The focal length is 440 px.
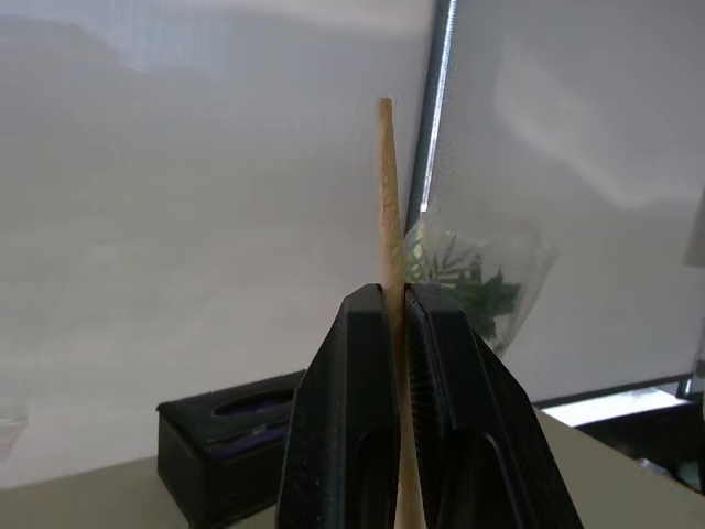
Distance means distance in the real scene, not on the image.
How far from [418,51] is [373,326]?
0.821m

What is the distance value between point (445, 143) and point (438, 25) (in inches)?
8.22

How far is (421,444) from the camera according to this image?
72 millimetres

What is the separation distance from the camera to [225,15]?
2.066ft

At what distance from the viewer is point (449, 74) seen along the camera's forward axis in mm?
808

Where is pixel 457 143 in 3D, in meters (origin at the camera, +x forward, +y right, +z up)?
(0.845, 0.206, 0.237)

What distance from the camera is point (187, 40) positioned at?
24.23 inches

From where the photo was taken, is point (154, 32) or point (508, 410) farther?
point (154, 32)

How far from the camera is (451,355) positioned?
2.69 inches

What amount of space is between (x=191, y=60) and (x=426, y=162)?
1.417 ft

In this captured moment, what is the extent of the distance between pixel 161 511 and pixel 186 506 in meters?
0.035

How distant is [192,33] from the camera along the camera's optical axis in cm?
61.7

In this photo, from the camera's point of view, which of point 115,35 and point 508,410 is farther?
point 115,35

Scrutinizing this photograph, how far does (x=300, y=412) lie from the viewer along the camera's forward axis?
0.209 feet

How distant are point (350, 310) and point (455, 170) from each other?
2.719 ft

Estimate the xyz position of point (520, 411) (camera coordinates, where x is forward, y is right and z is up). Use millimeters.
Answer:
(63, 24, -21)

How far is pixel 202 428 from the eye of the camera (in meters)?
0.439

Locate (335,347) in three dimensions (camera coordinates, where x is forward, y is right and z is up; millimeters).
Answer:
(70, -3, -13)

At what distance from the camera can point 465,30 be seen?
80.0 centimetres
